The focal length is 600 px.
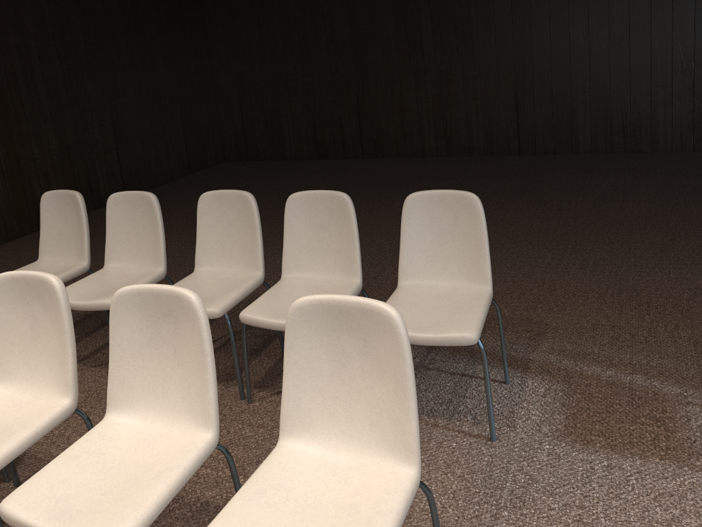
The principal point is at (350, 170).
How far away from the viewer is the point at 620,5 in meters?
6.76

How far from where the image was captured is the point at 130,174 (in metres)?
7.60

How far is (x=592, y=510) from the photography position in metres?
1.98

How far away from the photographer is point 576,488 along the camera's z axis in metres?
2.09

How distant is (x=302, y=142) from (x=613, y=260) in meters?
5.47

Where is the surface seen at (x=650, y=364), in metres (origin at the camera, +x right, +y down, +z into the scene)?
(1.38, 0.90, 2.77)

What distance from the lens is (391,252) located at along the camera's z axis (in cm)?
460

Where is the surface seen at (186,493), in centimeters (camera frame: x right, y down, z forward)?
(-62, 121, 226)

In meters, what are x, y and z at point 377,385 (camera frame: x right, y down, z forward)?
(0.07, 0.59, 1.67)

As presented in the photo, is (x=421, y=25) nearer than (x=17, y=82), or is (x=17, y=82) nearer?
(x=17, y=82)

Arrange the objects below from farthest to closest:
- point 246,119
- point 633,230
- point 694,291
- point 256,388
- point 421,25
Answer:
point 246,119 → point 421,25 → point 633,230 → point 694,291 → point 256,388

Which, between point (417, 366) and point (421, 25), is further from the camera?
point (421, 25)

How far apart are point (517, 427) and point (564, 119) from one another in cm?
546

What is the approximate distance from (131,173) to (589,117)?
5.67 metres

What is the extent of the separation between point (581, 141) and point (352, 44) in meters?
3.20

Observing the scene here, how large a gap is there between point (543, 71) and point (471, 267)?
203 inches

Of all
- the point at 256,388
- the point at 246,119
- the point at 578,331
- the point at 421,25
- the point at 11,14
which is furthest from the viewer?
the point at 246,119

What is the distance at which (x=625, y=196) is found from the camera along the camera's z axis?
5389 millimetres

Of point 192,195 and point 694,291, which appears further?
point 192,195

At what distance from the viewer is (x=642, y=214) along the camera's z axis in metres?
4.86

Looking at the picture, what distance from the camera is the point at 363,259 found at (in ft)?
14.8

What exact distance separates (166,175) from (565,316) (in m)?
6.18

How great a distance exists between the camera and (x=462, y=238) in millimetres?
2708
